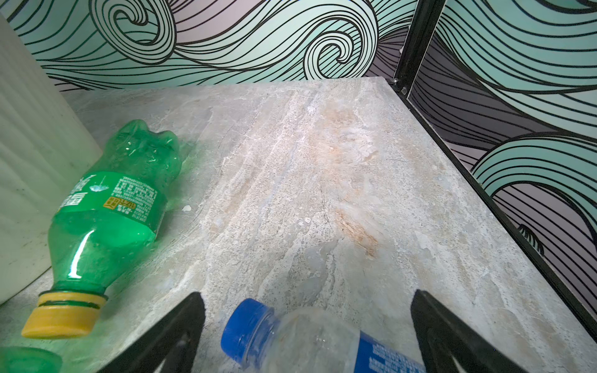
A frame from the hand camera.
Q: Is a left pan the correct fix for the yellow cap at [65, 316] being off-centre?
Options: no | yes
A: yes
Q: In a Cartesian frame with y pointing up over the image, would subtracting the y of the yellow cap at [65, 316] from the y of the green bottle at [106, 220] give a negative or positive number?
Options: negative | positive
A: positive
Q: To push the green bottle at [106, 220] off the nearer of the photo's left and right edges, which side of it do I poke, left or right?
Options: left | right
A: right
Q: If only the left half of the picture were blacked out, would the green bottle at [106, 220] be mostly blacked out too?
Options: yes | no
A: yes
